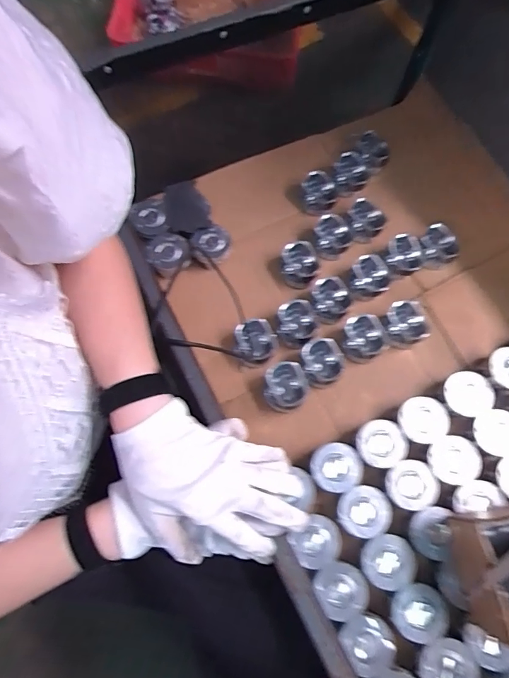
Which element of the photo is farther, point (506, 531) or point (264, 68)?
point (264, 68)

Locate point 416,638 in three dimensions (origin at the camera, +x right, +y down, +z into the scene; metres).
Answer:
(0.231, 0.426, 0.598)

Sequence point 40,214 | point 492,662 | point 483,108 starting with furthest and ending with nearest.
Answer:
point 483,108 > point 492,662 > point 40,214

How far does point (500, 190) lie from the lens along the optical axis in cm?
85.0

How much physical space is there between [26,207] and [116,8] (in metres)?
1.579

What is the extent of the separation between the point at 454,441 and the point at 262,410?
317 millimetres

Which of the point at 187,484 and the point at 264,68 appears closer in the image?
the point at 187,484

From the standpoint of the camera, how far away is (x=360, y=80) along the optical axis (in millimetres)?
1382

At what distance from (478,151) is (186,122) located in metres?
1.004

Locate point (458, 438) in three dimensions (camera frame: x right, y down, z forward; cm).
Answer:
(33.3, 16.2, 68.7)

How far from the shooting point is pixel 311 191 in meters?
0.848

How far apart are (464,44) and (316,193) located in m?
0.376

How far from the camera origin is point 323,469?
0.670m

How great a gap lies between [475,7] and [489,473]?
80.7cm

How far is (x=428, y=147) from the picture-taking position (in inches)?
36.64

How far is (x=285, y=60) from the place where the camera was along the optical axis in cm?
132.6

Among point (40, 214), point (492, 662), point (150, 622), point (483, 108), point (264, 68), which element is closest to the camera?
point (40, 214)

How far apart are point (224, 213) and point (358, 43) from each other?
36.57 inches

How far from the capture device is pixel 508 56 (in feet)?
2.419

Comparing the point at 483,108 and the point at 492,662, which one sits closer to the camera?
the point at 492,662

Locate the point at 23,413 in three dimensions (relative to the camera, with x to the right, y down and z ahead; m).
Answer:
(-0.164, 0.053, 0.299)

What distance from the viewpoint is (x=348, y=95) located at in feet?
4.592

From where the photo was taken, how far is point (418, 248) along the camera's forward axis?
0.828 metres
